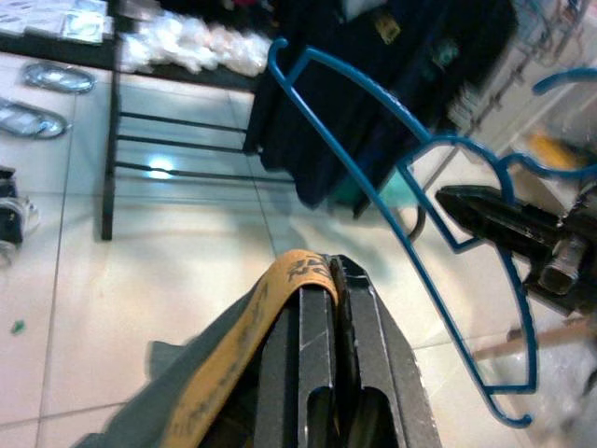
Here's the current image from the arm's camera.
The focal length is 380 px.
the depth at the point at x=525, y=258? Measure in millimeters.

229 millimeters.

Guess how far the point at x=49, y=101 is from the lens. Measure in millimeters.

1097 millimeters.

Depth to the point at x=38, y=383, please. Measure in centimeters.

72.5 centimeters.

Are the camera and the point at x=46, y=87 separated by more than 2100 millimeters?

No.

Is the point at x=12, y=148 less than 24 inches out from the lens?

No.

